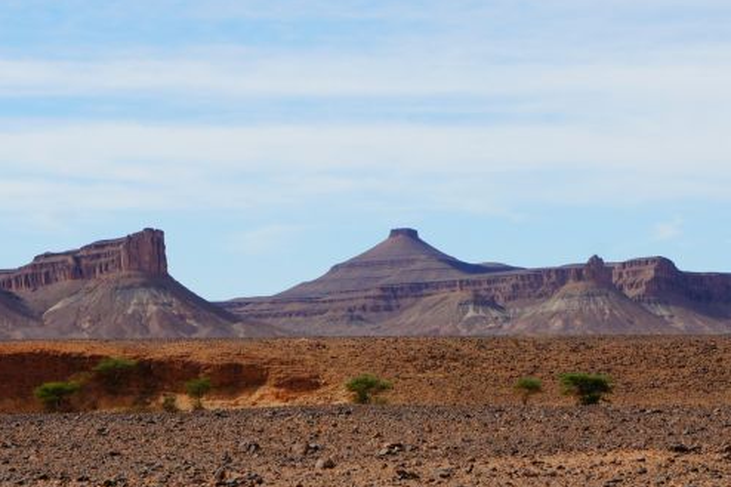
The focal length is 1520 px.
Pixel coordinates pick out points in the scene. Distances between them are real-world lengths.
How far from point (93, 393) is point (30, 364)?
5.18 m

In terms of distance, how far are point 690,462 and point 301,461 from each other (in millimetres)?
5760

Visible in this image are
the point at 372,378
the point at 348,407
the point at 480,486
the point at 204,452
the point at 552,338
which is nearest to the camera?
the point at 480,486

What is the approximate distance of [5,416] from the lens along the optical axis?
35.1 metres

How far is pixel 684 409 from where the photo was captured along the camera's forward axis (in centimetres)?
3172

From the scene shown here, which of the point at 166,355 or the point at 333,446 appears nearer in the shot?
the point at 333,446

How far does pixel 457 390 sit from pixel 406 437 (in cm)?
2576

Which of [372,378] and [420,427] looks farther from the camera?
[372,378]

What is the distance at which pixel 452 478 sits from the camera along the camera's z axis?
65.0 feet

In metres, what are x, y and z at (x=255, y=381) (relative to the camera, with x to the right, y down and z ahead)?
(-4.01, 5.01, 55.39)

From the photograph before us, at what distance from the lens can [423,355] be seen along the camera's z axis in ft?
187

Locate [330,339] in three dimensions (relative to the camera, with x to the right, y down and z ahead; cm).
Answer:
(-153, 426, 6720)

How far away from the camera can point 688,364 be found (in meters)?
56.9

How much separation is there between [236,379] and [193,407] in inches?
259

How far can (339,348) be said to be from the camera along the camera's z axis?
59970mm

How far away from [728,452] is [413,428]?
7.13 meters

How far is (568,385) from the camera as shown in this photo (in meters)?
45.0

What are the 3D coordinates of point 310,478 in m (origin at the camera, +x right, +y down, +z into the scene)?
(-0.74, 3.13, 20.23)

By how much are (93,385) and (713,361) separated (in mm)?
23220

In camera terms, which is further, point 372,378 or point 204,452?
point 372,378

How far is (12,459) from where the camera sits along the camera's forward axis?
23693mm

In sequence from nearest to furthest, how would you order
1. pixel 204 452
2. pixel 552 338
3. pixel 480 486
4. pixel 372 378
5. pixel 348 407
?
pixel 480 486
pixel 204 452
pixel 348 407
pixel 372 378
pixel 552 338

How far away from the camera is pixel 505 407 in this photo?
33636 mm
